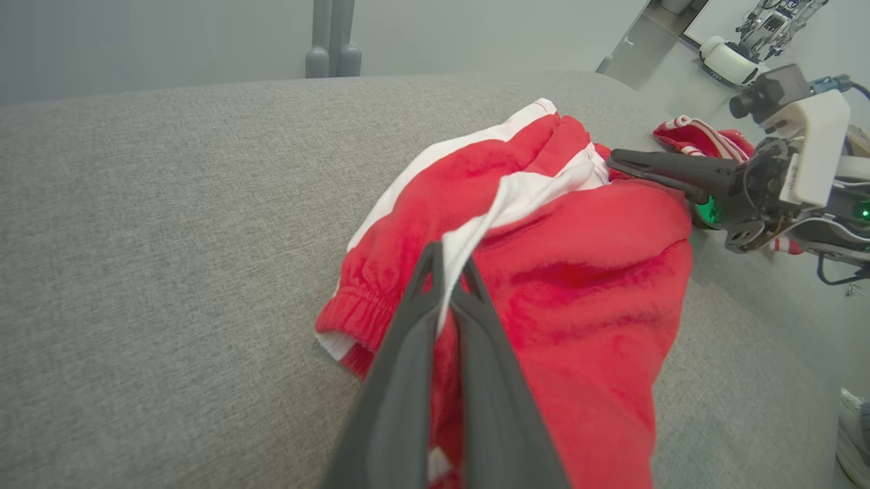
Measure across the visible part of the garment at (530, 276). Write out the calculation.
True size ~ 17.1 cm
Opposite edges: (378, 199), (669, 348)
Apparent size = sqrt((669 - 378)**2 + (348 - 199)**2) = 327 px
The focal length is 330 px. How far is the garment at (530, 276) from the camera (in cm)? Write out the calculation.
Depth = focal length * true size / apparent size = 330 * 17.1 / 327 = 17.3 cm
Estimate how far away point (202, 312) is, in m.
0.130
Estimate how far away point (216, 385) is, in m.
0.118
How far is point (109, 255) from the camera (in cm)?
13.3
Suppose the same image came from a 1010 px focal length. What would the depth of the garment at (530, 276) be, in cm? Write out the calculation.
Depth = focal length * true size / apparent size = 1010 * 17.1 / 327 = 52.8 cm
